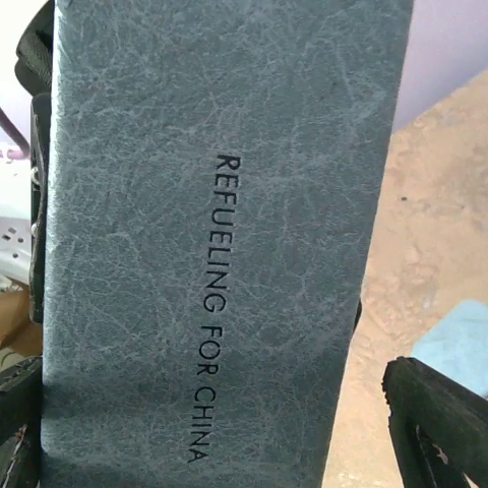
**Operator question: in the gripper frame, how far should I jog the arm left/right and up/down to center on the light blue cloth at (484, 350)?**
In the gripper frame, pointing the fingers straight at the light blue cloth at (484, 350) calls for a shift of 22.0 cm right and 15.5 cm down.

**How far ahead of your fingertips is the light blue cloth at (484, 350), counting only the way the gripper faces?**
Roughly 18.9 cm.

